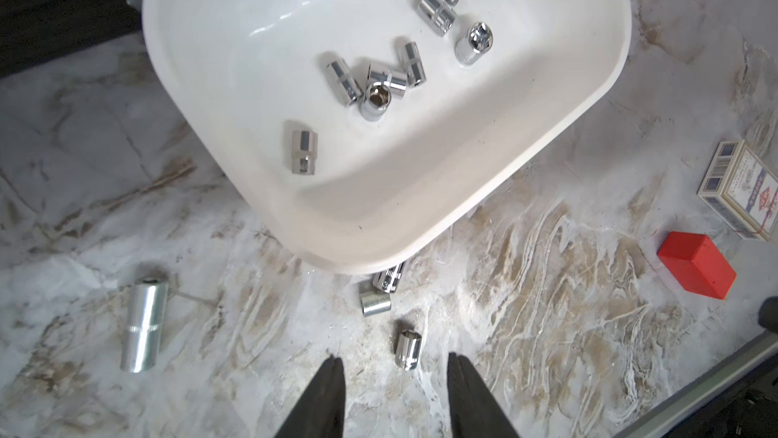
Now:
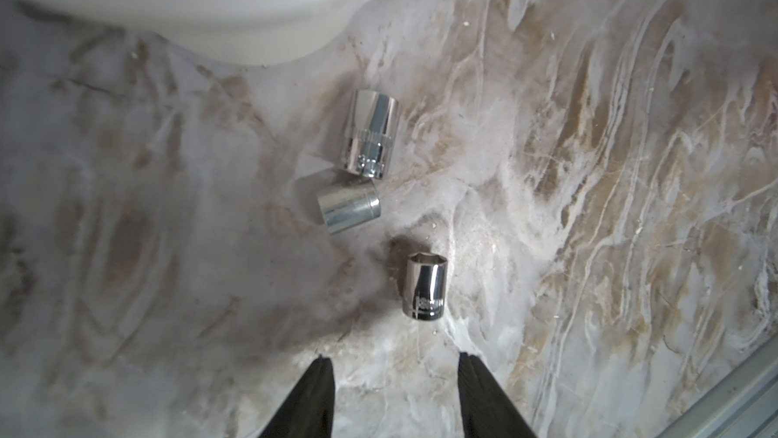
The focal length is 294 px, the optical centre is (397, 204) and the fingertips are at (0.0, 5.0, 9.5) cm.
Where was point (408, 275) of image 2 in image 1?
[399, 342]
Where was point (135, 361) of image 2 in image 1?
[255, 370]
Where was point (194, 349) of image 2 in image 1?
[284, 367]
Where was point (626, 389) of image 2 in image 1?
[531, 436]
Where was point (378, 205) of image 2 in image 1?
[390, 304]
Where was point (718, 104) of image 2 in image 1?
[591, 262]
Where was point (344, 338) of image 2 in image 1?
[360, 373]
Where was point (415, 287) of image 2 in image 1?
[402, 349]
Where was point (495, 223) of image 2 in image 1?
[451, 317]
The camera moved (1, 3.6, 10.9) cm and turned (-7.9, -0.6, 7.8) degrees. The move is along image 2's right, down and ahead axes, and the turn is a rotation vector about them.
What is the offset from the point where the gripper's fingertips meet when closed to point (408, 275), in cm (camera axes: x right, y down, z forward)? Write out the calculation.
Same point in image 1: (399, 342)
Lens distortion: small, but non-square pixels can throw off triangulation
Depth by eye ≈ 11.2 cm
Right of the camera ≈ 0.4 cm
Down from the camera ≈ 2.5 cm
Offset = (right, down, depth) − fingertips = (0.4, 2.5, 11.2) − (0.0, 5.0, 9.5) = (0.4, -2.5, 1.7) cm
Between the fingers? no
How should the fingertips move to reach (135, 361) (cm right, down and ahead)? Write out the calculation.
Same point in image 1: (255, 370)
Lens distortion: small
Without the rotation = (255, 370) rotated by (7.9, 0.6, -7.8) degrees = (288, 335)
Disparity in x = 288 − 135 = 153 px
Pixels from centre = 288 − 397 = -109 px
Depth = (focal length × move right − pixels from centre × move ahead) ÷ disparity = (294 × 1 − (-109) × 10.9) ÷ 153 = (294 − (-1188.1)) ÷ 153 = 1482.1 ÷ 153 = 9.7 cm
Right of the camera ≈ -8.7 cm
Down from the camera ≈ 4.8 cm
Offset = (right, down, depth) − fingertips = (-8.7, 4.8, 9.7) − (0.0, 5.0, 9.5) = (-8.7, -0.2, 0.2) cm
Between the fingers? no
